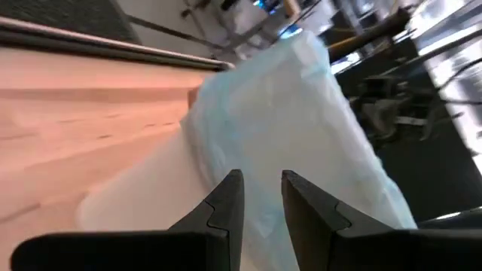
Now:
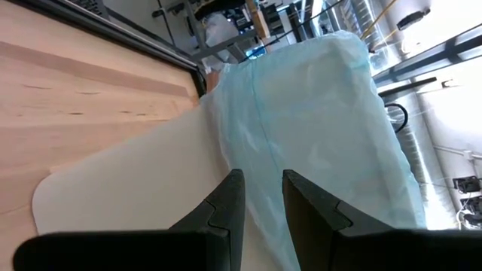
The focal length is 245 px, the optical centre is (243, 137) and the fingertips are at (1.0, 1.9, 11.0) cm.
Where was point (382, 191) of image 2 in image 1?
[360, 200]
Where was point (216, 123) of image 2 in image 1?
[195, 142]
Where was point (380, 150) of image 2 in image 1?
[353, 161]
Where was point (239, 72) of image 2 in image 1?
[212, 88]
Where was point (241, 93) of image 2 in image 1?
[212, 111]
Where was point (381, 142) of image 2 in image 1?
[352, 154]
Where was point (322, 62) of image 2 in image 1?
[282, 70]
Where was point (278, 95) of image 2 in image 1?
[245, 112]
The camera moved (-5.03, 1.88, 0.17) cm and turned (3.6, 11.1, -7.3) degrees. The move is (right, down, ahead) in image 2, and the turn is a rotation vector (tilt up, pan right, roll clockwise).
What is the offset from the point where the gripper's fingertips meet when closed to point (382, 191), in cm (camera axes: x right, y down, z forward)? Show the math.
Same point in image 1: (360, 200)
Lens distortion: small
Corrected for the turn = (360, 200) rotated by (-3.6, -11.1, 7.3) degrees = (299, 223)
Disparity in x = 299 − 382 = -83 px
Pixels from centre = 299 − 243 = 56 px
Depth = (focal length × move right − pixels from centre × move ahead) / disparity = (245 × (-5.03) − 56 × 0.17) / (-83) = (-1232.35 − 9.52) / (-83) = -1241.87 / (-83) = 15.0 cm
Right of the camera = (x − centre x) × depth / focal length = (382 − 243) × 15.0 / 245 = 8.5 cm
Down from the camera = (y − centre y) × depth / focal length = (191 − 137) × 15.0 / 245 = 3.3 cm
From the fingertips = (right, down, depth) − fingertips = (8.5, 3.3, 15.0) − (1.0, 1.9, 11.0) = (7.5, 1.4, 4.0) cm
Between the fingers? no
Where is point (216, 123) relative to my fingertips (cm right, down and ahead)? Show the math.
Same point in image 1: (195, 142)
Lens distortion: small
Corrected for the turn = (195, 142) rotated by (-3.6, -11.1, 7.3) degrees = (142, 149)
Disparity in x = 142 − 216 = -74 px
Pixels from centre = 142 − 243 = -101 px
Depth = (focal length × move right − pixels from centre × move ahead) / disparity = (245 × (-5.03) − (-101) × 0.17) / (-74) = (-1232.35 − (-17.17)) / (-74) = -1215.18 / (-74) = 16.4 cm
Right of the camera = (x − centre x) × depth / focal length = (216 − 243) × 16.4 / 245 = -1.8 cm
Down from the camera = (y − centre y) × depth / focal length = (123 − 137) × 16.4 / 245 = -0.9 cm
From the fingertips = (right, down, depth) − fingertips = (-1.8, -0.9, 16.4) − (1.0, 1.9, 11.0) = (-2.8, -2.8, 5.4) cm
Between the fingers? no
